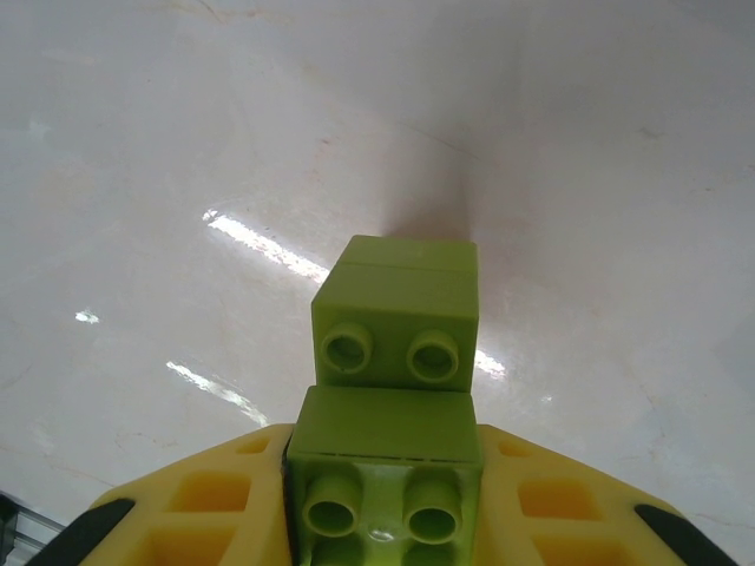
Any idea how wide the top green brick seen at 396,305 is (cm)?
around 3.0 cm
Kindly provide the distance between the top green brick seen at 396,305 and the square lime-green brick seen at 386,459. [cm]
around 2.7 cm
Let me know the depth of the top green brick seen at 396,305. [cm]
around 8.6 cm
